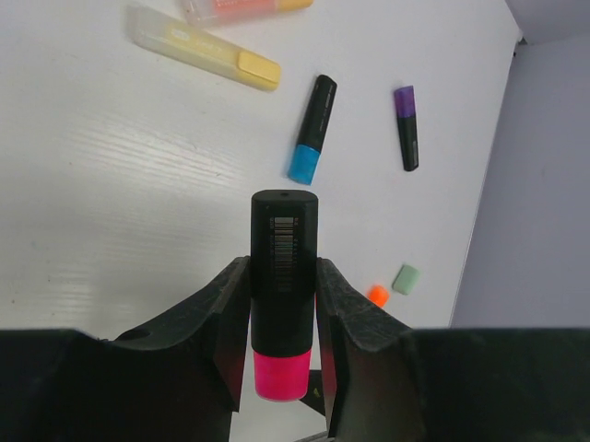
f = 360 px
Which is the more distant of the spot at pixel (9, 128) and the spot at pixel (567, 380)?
the spot at pixel (9, 128)

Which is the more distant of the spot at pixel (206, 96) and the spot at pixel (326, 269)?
the spot at pixel (206, 96)

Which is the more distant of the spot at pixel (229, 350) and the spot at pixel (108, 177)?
the spot at pixel (108, 177)

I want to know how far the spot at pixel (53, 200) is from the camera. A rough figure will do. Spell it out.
twenty-two centimetres

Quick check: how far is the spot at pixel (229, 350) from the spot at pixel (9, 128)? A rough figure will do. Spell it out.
twenty centimetres

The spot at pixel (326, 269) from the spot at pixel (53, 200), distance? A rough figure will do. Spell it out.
nineteen centimetres

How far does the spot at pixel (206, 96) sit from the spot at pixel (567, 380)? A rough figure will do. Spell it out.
twenty-nine centimetres

